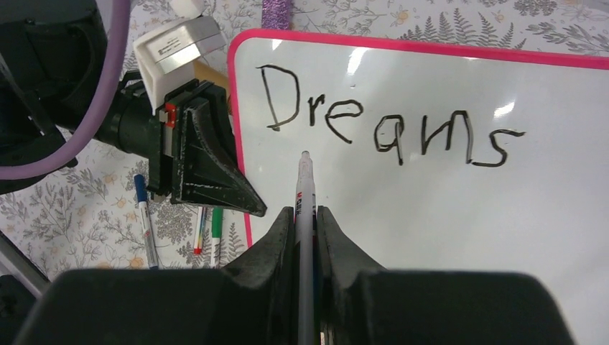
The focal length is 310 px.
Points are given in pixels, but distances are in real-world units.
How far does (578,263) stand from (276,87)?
0.26 metres

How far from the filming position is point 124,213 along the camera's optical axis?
451 millimetres

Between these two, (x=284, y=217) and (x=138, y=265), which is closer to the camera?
(x=284, y=217)

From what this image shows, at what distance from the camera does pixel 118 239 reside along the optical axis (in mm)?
444

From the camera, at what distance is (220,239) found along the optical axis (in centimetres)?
41.3

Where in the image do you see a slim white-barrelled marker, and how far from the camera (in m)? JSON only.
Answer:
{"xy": [305, 190], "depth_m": 0.151}

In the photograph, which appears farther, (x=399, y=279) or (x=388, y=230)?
(x=388, y=230)

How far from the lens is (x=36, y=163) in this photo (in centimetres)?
21.5

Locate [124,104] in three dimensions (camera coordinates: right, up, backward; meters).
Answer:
(-0.153, 0.060, -0.258)

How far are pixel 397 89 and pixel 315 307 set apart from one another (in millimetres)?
161

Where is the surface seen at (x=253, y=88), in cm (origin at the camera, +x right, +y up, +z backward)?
(-4.2, 6.8, -24.0)

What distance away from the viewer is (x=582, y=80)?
0.562 feet

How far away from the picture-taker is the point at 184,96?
244 millimetres

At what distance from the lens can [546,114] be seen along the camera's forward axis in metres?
0.18

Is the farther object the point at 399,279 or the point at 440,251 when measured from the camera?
the point at 440,251

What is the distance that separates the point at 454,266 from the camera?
0.26 m

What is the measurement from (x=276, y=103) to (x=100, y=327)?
0.725ft

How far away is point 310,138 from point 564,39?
1.226ft
